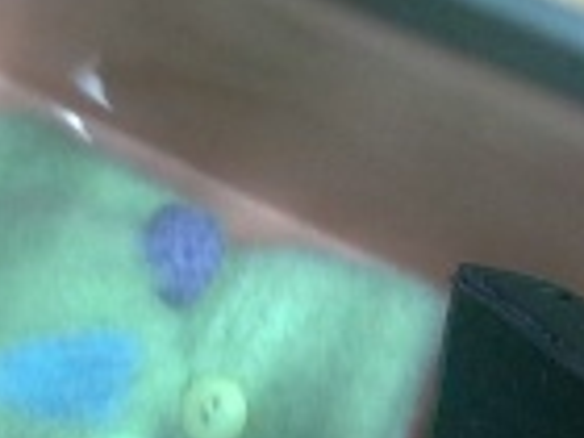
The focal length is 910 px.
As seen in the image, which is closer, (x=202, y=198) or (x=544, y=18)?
(x=544, y=18)

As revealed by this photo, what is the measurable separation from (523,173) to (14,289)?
77 mm

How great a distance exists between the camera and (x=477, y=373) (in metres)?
0.10

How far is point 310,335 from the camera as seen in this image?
0.15m

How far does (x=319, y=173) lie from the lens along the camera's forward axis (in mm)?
169

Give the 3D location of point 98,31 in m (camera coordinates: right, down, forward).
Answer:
(-0.036, -0.034, 0.165)

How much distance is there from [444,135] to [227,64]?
36mm

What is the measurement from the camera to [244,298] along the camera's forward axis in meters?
0.15

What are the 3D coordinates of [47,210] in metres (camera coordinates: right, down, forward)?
(-0.041, -0.002, 0.148)

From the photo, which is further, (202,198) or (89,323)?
(202,198)

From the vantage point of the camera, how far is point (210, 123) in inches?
6.82

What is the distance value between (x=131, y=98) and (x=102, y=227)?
42 mm

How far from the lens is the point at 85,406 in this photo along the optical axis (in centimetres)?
13.8

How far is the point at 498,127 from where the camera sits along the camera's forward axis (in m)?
0.13

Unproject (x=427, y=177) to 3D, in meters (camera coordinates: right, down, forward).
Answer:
(0.020, -0.006, 0.153)

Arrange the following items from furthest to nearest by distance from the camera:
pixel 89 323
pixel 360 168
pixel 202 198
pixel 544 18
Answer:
1. pixel 202 198
2. pixel 360 168
3. pixel 89 323
4. pixel 544 18

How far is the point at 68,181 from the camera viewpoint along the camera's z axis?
0.509ft

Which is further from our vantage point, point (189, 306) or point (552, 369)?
point (189, 306)

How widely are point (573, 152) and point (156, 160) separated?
9.1 cm

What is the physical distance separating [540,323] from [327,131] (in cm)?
7.0

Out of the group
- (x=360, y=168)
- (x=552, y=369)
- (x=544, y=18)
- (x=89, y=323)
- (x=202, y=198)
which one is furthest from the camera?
(x=202, y=198)

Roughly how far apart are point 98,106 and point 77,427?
0.08 metres

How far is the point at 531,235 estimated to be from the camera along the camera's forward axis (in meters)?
0.15
